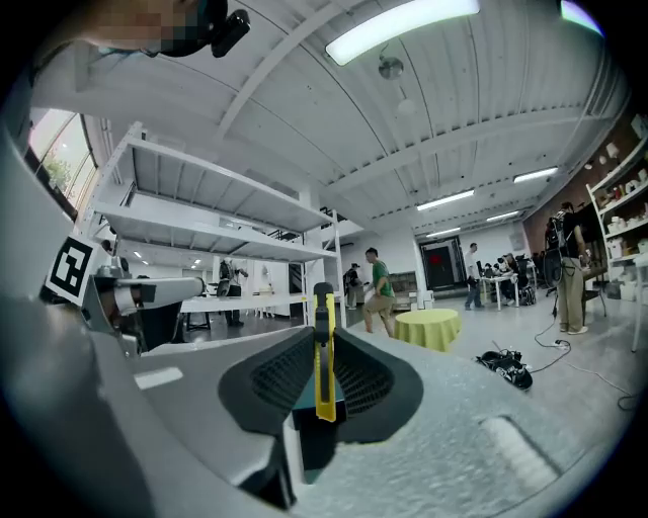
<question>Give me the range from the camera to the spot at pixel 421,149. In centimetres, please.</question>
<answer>161.8 centimetres</answer>
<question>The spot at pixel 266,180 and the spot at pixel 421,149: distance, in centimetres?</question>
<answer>244.7 centimetres</answer>
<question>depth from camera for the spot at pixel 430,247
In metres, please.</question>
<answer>4.940 metres</answer>
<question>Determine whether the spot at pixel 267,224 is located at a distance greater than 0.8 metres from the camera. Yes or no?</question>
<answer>Yes</answer>
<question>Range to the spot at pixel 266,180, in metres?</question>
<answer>2.397 metres</answer>
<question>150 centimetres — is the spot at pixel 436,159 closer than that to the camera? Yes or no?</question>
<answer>No</answer>
